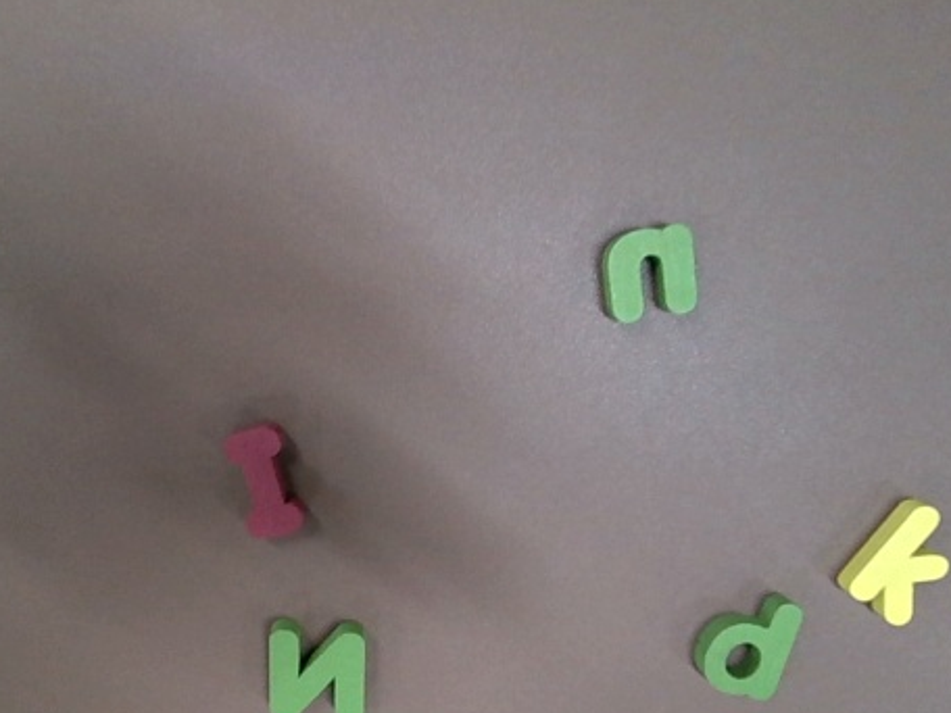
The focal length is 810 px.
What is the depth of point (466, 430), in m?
0.235
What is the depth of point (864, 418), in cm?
23.1
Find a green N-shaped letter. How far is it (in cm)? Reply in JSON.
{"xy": [338, 666], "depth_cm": 24.6}
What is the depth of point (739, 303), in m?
0.224
